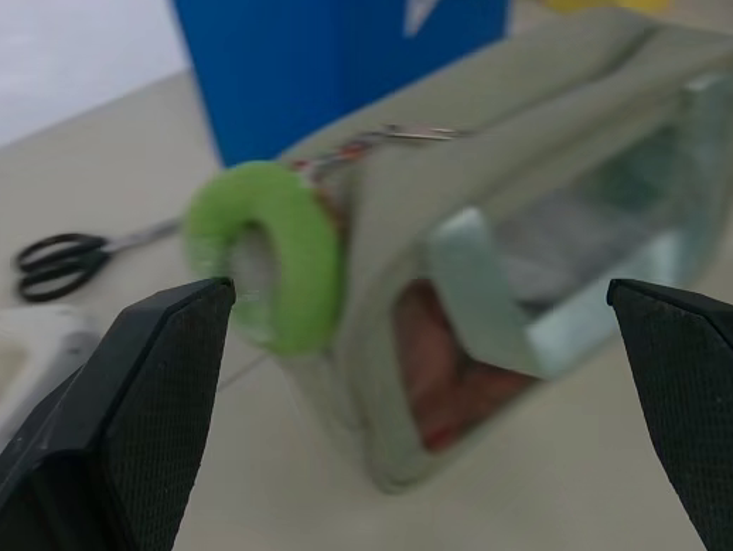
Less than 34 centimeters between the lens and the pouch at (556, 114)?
yes
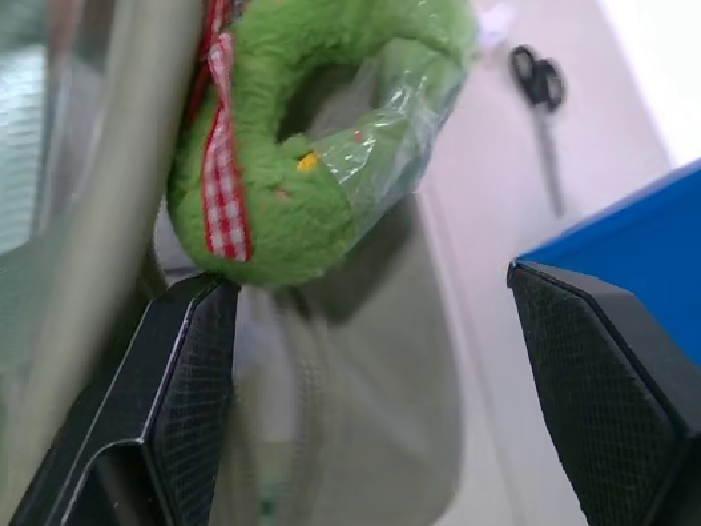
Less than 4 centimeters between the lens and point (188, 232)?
no
